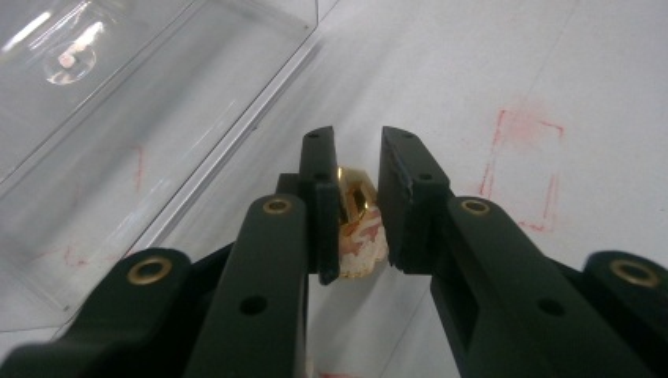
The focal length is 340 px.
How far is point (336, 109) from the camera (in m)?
0.137
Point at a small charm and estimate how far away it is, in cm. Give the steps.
Location: (363, 243)
Edge pixels: (361, 170), (363, 275)
Apparent span = sqrt((363 - 361)^2 + (275 - 170)^2) = 105 px
Physical span: about 3.4 cm
Depth = focal length * physical span / apparent span = 340 * 3.4 / 105 = 11.0 cm
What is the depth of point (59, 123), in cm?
13.6
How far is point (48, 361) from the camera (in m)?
0.043
